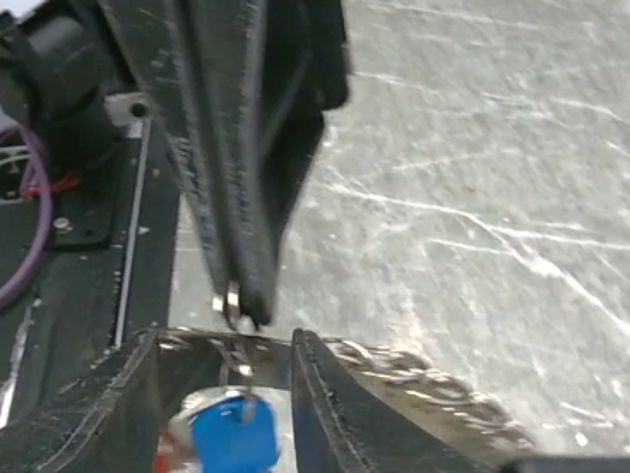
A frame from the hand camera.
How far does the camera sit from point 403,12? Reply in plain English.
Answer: Point 403,12 lies at roughly 66 centimeters from the camera.
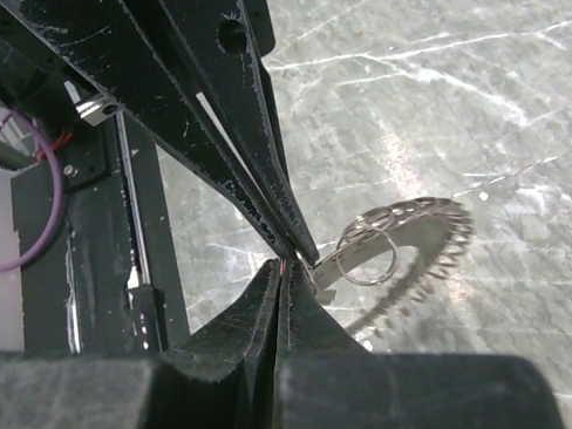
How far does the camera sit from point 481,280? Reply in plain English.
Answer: Point 481,280 lies at roughly 33 centimeters from the camera.
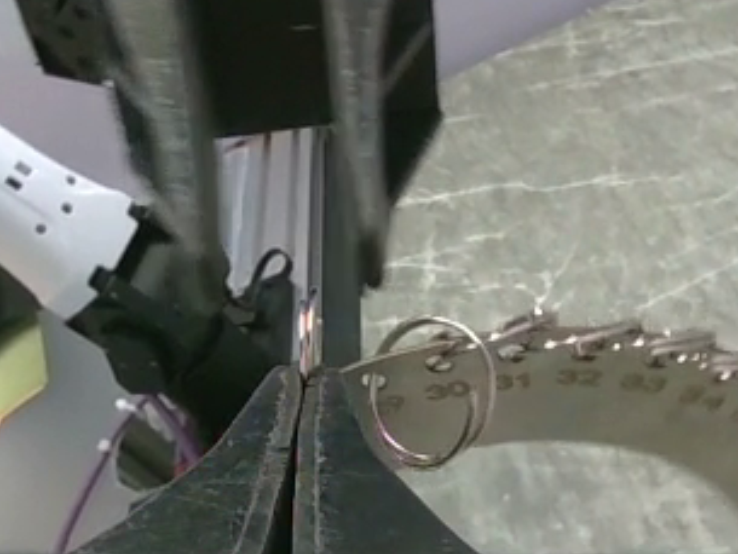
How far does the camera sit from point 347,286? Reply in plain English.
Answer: Point 347,286 lies at roughly 65 centimeters from the camera.
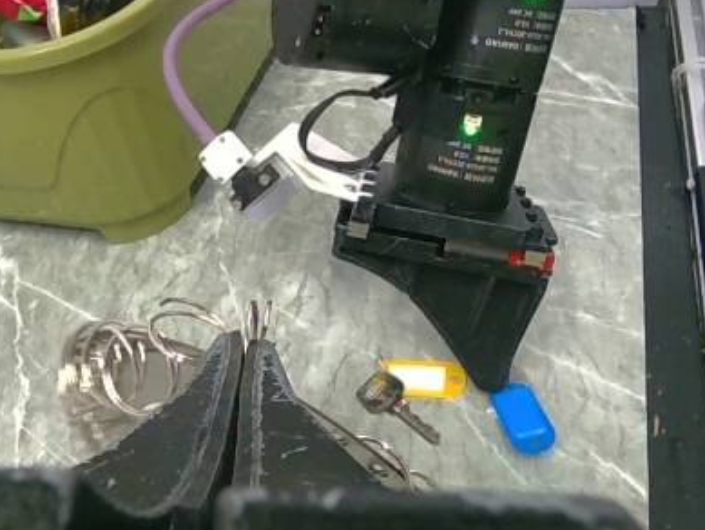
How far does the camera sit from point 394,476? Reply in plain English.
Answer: Point 394,476 lies at roughly 36 centimeters from the camera.
